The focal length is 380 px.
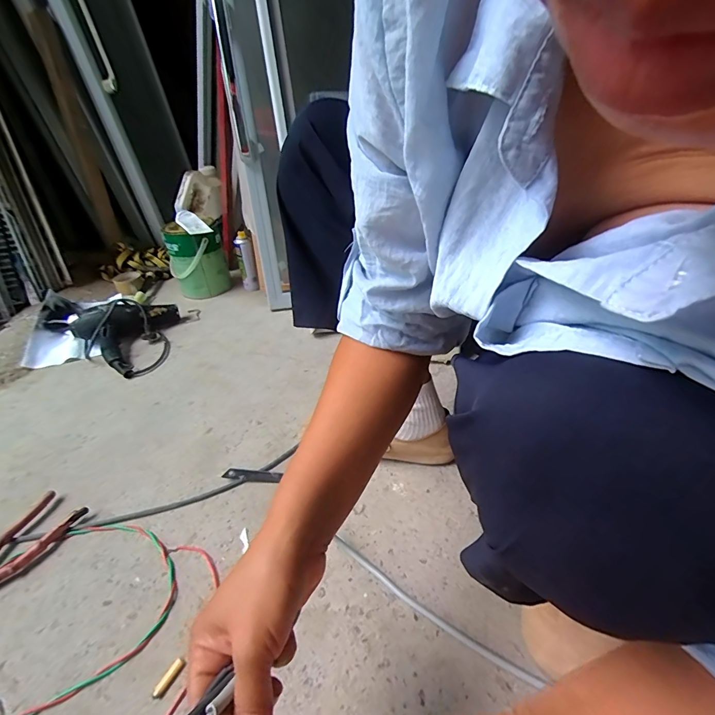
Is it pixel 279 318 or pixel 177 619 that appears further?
pixel 279 318

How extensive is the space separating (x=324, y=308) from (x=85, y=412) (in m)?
0.566

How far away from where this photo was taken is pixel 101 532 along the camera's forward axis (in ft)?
1.674

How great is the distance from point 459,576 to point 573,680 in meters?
0.249

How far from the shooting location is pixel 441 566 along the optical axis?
0.448m

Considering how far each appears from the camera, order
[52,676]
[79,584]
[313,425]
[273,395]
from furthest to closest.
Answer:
[273,395], [79,584], [52,676], [313,425]

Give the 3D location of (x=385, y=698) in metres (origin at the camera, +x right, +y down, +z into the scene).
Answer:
(0.026, 0.321, 0.353)

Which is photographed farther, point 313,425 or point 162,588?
point 162,588

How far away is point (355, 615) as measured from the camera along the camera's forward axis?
16.15 inches

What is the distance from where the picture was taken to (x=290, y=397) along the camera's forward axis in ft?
2.357

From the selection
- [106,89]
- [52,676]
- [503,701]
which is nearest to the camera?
[503,701]

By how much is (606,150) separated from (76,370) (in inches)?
39.33

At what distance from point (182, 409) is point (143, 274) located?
646 mm

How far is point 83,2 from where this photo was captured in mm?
1032

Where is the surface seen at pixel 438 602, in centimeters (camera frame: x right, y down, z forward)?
(9.0, 27.2, 41.6)

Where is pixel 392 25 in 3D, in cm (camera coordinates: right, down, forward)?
(1.6, -14.9, 16.9)

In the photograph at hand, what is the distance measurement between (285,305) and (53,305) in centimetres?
58.4

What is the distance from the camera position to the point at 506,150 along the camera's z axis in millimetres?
142

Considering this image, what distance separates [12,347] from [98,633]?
2.460ft

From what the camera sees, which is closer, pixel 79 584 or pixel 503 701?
pixel 503 701

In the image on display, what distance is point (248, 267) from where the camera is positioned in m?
1.064

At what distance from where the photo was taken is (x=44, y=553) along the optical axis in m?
0.486

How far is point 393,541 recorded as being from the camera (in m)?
0.476
